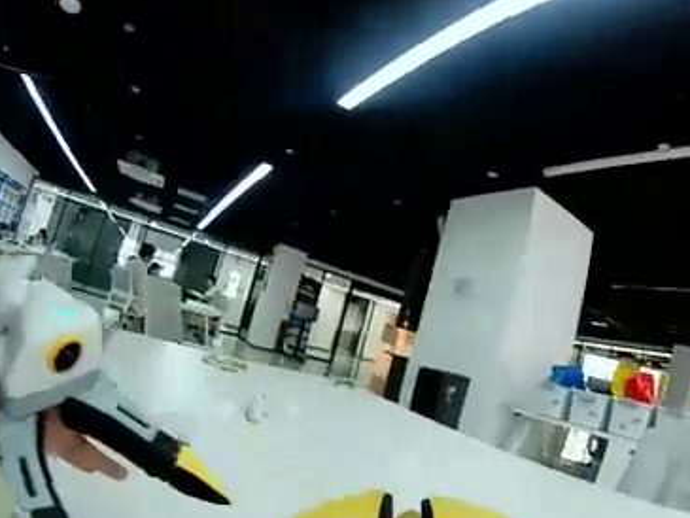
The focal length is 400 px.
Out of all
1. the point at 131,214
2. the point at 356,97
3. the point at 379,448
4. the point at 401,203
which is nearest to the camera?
the point at 379,448

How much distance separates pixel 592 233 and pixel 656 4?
8.721ft

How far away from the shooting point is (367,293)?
5594 millimetres

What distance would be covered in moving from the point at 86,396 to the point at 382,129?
332.3 cm

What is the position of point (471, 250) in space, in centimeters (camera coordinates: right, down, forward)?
(108.7, -8.4, 332.4)

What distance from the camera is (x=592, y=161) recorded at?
99.20 inches

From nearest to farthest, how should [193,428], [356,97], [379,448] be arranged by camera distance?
[193,428]
[379,448]
[356,97]

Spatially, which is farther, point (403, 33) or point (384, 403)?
point (403, 33)

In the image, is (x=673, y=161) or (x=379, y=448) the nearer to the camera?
(x=379, y=448)

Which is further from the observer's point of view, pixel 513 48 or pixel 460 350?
pixel 460 350

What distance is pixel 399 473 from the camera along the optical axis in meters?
0.72

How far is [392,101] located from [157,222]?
196.80 inches

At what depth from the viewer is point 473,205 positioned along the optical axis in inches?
138.98

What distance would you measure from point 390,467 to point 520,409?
2.16 metres

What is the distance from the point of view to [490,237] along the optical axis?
3201mm

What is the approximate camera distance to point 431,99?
8.801 ft

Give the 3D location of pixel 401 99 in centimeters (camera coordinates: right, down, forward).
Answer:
(38.7, -120.5, 280.4)

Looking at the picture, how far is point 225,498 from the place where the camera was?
229 mm

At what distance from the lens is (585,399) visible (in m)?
2.04

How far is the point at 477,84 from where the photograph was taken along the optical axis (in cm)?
236.6

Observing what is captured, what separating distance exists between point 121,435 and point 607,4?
226.1cm

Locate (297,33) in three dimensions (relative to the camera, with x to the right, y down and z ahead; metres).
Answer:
(-0.376, -1.556, 2.426)

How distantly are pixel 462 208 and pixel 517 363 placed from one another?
5.168ft
